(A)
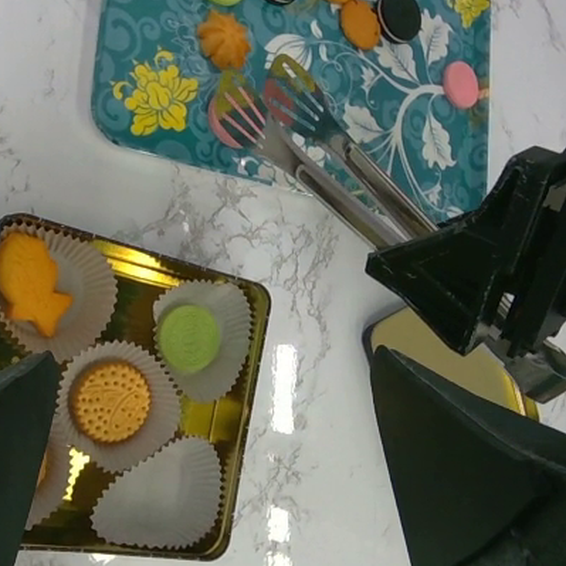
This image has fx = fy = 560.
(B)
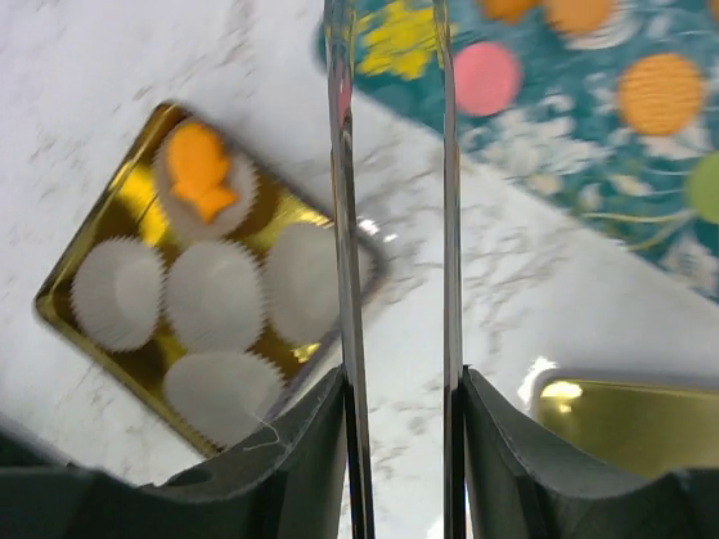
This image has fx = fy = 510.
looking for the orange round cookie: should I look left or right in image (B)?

right

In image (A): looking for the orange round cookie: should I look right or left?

left

